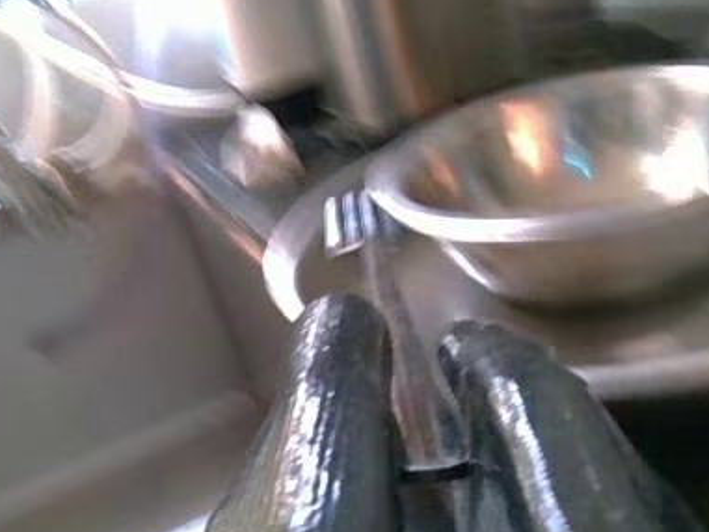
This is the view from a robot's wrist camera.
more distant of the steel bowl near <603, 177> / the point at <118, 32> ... The point at <118, 32>.
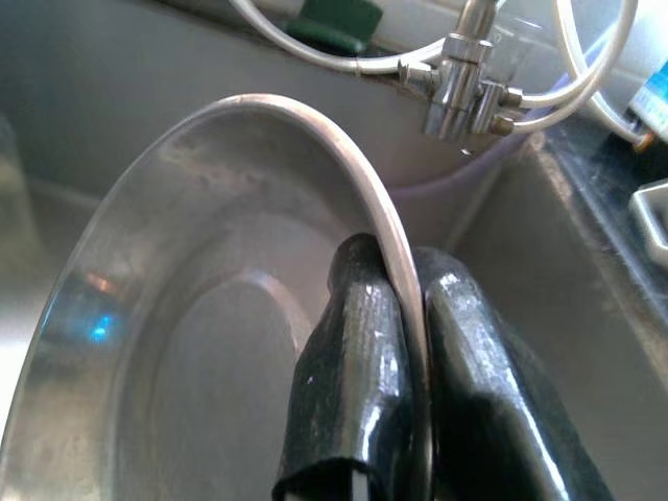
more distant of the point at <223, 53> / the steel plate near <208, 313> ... The point at <223, 53>.
